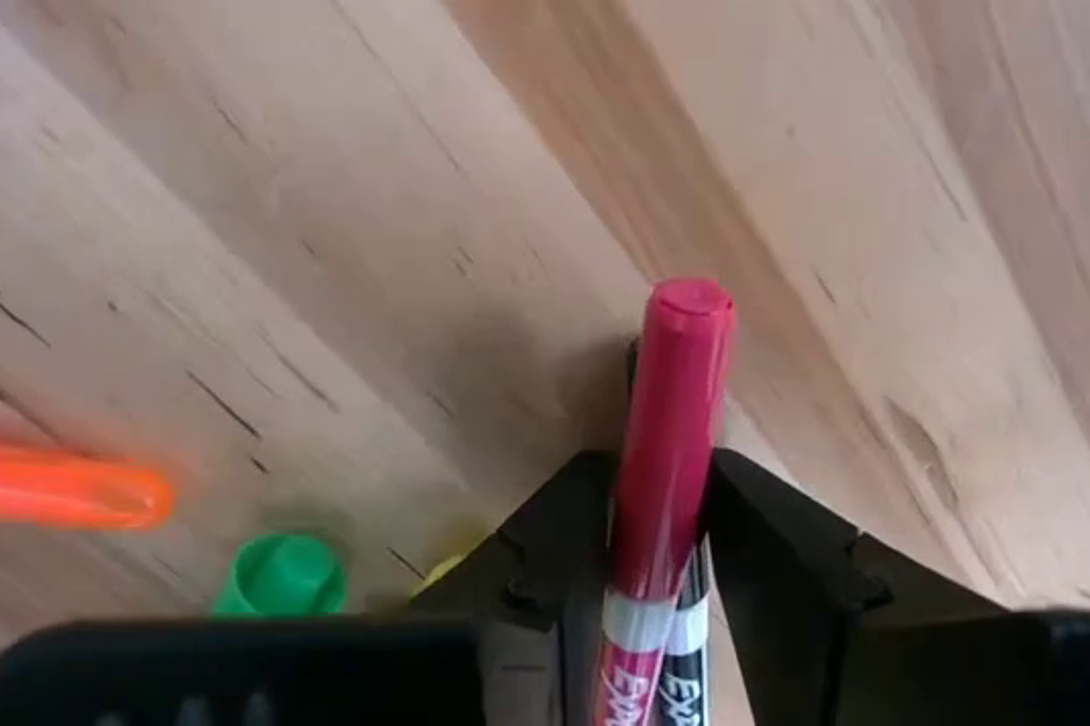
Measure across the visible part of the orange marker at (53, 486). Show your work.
True size ≈ 1.1 cm
Opposite edges: (49, 524), (58, 450)
Apparent size = √((58 − 49)² + (524 − 450)²) = 75 px
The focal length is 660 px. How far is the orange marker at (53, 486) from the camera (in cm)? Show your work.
Distance = focal length × true size / apparent size = 660 × 1.1 / 75 = 9.7 cm
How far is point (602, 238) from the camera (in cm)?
9.4
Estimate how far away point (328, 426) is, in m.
0.104
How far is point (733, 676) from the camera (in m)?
0.133
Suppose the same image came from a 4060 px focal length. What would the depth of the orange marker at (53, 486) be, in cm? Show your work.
Distance = focal length × true size / apparent size = 4060 × 1.1 / 75 = 59.5 cm
